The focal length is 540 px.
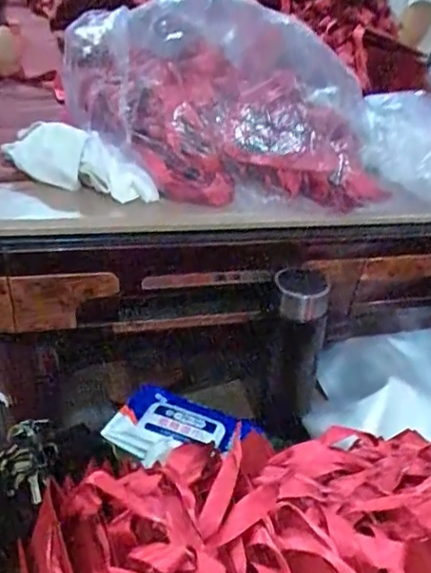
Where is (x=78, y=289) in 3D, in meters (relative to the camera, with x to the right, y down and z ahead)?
(-0.137, 0.003, 0.547)

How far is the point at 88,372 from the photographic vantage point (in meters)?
0.646

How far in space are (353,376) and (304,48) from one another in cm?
38.5

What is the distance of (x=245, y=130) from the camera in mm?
522

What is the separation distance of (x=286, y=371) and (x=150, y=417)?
0.573 ft

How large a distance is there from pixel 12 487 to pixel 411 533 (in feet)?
1.255

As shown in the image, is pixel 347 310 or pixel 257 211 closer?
pixel 257 211

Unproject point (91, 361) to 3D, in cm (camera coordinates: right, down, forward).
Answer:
(-14.4, 8.8, 63.3)

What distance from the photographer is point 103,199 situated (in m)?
0.547

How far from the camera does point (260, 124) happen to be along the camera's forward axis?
1.720 feet

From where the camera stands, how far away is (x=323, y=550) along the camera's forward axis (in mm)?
384

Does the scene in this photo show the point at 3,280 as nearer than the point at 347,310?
Yes

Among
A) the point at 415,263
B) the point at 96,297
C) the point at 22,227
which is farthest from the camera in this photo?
the point at 415,263

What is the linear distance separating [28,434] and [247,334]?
264 mm

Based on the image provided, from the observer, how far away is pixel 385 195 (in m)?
0.582

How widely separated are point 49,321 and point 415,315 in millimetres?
457

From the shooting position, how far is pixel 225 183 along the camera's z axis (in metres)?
0.548

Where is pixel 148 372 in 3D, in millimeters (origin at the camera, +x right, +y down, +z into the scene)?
(-80, 103, 653)

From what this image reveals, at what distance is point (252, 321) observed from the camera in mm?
619

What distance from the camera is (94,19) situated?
0.554 m

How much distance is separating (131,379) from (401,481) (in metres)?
0.334

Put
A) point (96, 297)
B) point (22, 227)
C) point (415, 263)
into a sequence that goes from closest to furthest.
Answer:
point (22, 227)
point (96, 297)
point (415, 263)
